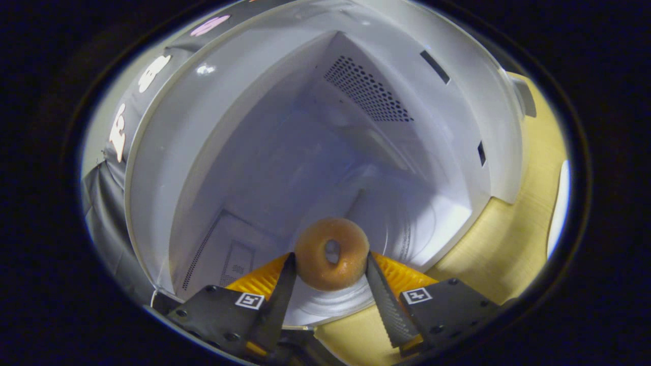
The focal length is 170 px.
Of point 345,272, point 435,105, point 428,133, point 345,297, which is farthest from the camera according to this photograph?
point 345,297

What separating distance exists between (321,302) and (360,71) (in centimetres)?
26.1

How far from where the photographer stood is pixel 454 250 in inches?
4.95

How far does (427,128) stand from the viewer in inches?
3.11

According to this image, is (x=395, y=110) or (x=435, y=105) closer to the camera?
(x=435, y=105)

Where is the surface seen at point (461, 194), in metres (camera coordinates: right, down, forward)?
(0.122, 0.007, 0.110)

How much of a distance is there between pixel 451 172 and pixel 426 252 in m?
0.089

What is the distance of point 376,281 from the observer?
0.094m

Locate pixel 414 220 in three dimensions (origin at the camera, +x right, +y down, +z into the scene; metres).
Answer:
(0.098, 0.041, 0.157)

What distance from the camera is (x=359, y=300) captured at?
141 millimetres

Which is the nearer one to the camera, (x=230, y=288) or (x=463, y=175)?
(x=230, y=288)

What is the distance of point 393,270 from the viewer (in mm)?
95

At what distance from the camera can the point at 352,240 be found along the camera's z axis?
12.5 centimetres

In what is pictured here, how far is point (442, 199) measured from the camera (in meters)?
0.143

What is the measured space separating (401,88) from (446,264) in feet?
0.615

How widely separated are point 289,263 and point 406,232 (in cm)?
12.5

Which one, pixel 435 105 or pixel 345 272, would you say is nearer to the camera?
pixel 435 105

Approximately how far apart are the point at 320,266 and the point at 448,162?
13.1 cm

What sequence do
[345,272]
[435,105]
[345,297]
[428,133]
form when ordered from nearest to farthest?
[435,105], [428,133], [345,272], [345,297]

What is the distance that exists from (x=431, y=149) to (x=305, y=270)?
0.140 meters

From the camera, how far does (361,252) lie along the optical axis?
0.399ft

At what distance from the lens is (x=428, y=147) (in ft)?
0.316

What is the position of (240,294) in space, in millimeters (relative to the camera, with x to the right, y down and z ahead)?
(-47, 66, 60)
